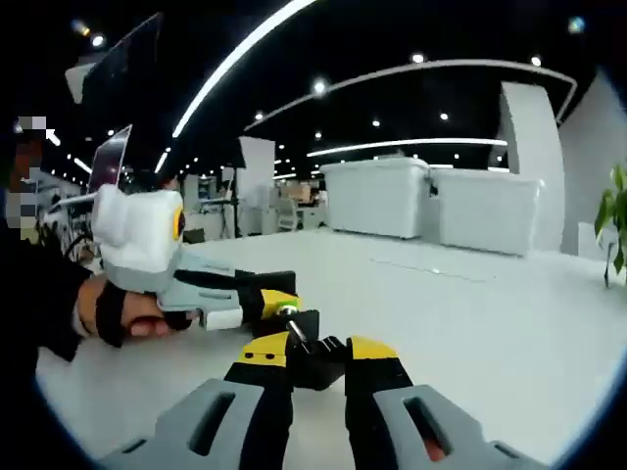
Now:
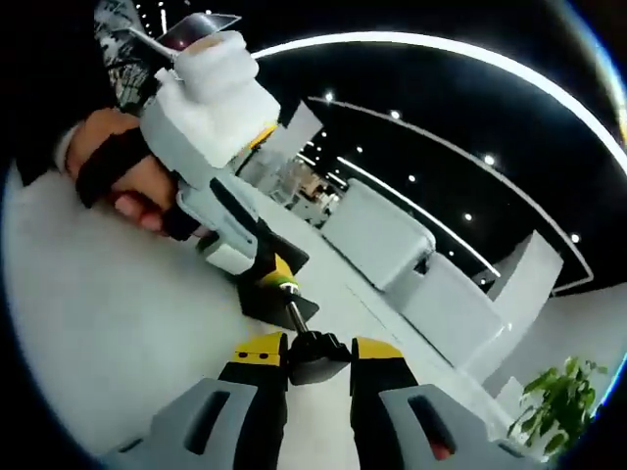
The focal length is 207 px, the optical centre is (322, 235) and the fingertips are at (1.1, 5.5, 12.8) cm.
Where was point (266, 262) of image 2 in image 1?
[254, 304]
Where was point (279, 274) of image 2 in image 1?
[272, 304]
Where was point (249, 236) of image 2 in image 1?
[227, 293]
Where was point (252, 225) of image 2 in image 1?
[228, 282]
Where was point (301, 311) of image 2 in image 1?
[299, 325]
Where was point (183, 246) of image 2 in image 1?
[192, 329]
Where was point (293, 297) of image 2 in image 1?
[290, 316]
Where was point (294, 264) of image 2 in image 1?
[286, 286]
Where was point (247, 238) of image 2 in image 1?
[226, 296]
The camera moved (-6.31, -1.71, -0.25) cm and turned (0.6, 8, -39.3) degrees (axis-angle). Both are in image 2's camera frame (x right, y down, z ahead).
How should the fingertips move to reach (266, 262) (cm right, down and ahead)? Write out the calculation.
Same point in image 1: (254, 304)
Lens distortion: too large to triangulate
Estimated depth ≈ 15.2 cm
Right of the camera = (x - centre x) × depth / focal length = (266 - 322) × 15.2 / 207 = -4.1 cm
Down from the camera = (y - centre y) × depth / focal length = (262 - 235) × 15.2 / 207 = 2.0 cm
Offset = (right, down, depth) - fingertips = (-4.1, 2.0, 15.2) - (1.1, 5.5, 12.8) = (-5.2, -3.5, 2.4) cm
Would closing now pinch that exact spot? no
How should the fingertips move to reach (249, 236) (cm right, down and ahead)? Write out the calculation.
Same point in image 1: (227, 293)
Lens distortion: too large to triangulate
Estimated depth ≈ 14.0 cm
Right of the camera ≈ -5.1 cm
Down from the camera ≈ 0.1 cm
Offset = (right, down, depth) - fingertips = (-5.1, 0.1, 14.0) - (1.1, 5.5, 12.8) = (-6.2, -5.4, 1.2) cm
Would closing now pinch that exact spot? no
